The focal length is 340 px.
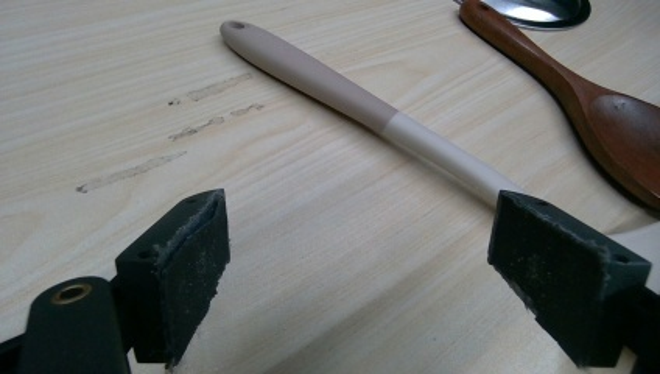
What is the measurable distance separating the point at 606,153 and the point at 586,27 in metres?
0.17

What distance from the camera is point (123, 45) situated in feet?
0.67

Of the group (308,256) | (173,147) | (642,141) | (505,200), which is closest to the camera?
(505,200)

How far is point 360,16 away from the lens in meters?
0.26

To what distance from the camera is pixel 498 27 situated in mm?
243

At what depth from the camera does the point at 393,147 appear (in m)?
0.18

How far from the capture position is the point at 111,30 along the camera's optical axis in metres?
0.21

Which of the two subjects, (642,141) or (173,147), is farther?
(642,141)

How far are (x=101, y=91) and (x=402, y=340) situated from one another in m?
0.19

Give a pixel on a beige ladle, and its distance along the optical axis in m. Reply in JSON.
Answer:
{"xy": [351, 97], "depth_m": 0.182}

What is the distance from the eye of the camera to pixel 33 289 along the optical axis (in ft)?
0.40

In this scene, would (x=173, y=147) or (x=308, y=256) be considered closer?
(x=308, y=256)

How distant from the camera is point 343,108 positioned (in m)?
0.18

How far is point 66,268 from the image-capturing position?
0.13 m

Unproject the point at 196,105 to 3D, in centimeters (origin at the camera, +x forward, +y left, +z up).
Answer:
(18.3, 7.3, 4.5)

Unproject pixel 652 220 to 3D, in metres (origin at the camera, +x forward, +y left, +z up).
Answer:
(0.174, -0.168, -0.017)

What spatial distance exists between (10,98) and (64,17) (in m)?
0.07

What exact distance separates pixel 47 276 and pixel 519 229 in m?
0.16
